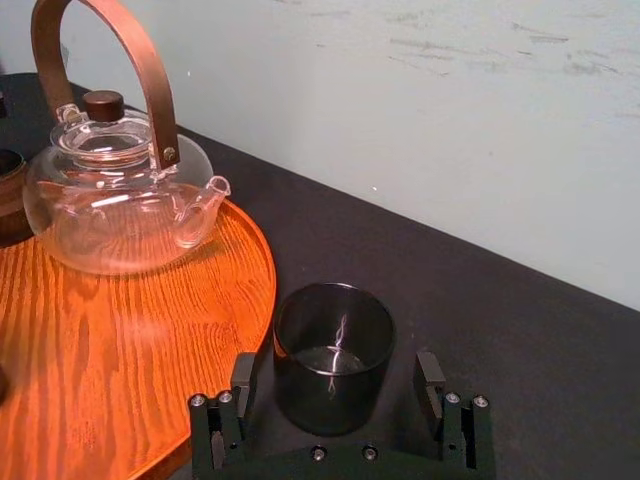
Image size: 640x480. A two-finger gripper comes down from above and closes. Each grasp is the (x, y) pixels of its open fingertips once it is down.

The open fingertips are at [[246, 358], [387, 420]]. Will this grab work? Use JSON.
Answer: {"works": true}

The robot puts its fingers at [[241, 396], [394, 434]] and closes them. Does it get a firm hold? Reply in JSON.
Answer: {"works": false, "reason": "slips"}

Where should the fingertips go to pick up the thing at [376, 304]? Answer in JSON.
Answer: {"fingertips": [[254, 345], [405, 371]]}

